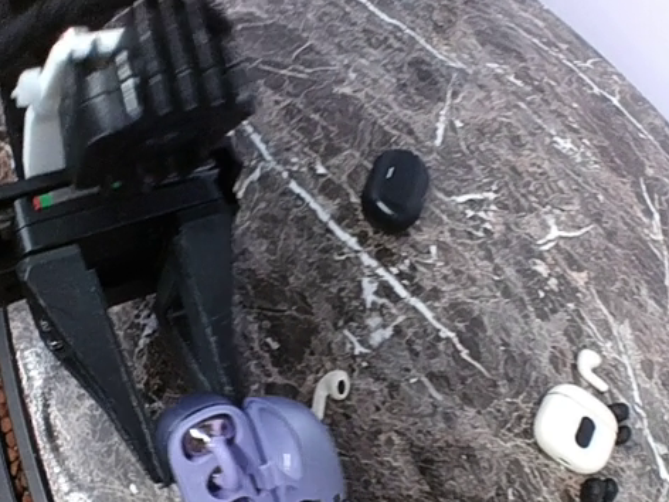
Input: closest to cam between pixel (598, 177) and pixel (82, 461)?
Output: Pixel (82, 461)
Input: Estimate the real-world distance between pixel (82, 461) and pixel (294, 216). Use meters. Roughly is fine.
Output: Approx. 0.19 m
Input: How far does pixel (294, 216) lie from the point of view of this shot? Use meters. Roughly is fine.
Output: Approx. 0.30 m
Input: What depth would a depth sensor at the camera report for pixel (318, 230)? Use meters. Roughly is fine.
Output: Approx. 0.30 m
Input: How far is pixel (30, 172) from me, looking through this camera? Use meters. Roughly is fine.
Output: Approx. 0.13 m
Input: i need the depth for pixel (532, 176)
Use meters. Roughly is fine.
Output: Approx. 0.37 m
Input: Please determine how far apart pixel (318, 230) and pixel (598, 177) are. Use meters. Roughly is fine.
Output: Approx. 0.27 m
